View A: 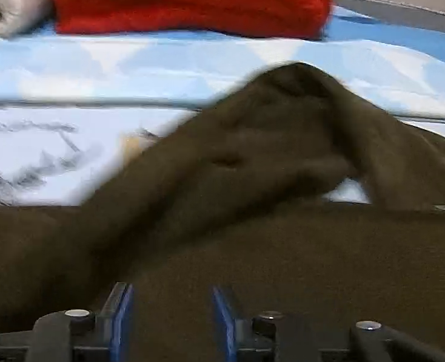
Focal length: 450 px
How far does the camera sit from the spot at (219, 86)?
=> 0.70 m.
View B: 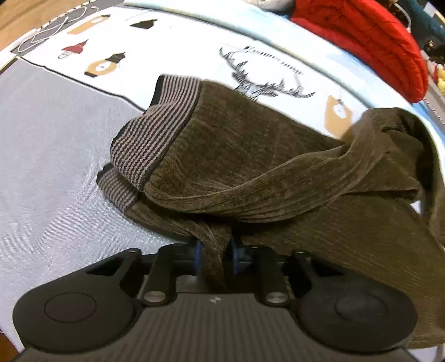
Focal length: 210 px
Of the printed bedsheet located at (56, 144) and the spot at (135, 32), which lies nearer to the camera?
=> The printed bedsheet located at (56, 144).
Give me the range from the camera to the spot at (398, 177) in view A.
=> 0.49 m.
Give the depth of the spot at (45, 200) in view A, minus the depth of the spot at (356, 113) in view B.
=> 0.10 m.
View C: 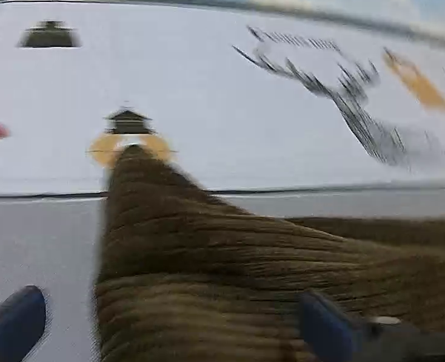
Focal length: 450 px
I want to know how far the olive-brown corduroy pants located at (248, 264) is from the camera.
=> 0.17 m.
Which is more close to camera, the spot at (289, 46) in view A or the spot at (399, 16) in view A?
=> The spot at (289, 46) in view A.
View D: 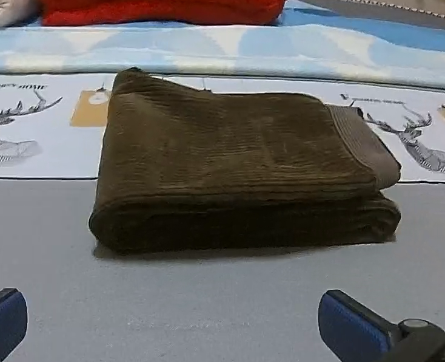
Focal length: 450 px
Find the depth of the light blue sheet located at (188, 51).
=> 0.84 m.
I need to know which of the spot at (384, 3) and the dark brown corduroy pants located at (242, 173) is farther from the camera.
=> The spot at (384, 3).
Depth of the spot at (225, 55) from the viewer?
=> 0.85 m.
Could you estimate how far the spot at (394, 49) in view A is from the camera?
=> 0.90 m.
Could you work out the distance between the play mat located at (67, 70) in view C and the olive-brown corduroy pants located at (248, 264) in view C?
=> 0.29 m.
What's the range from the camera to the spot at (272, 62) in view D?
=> 0.83 m.
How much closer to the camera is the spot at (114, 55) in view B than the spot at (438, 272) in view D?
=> 0.10 m.
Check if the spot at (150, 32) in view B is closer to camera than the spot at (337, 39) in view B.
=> Yes.
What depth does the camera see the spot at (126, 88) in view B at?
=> 0.28 m.
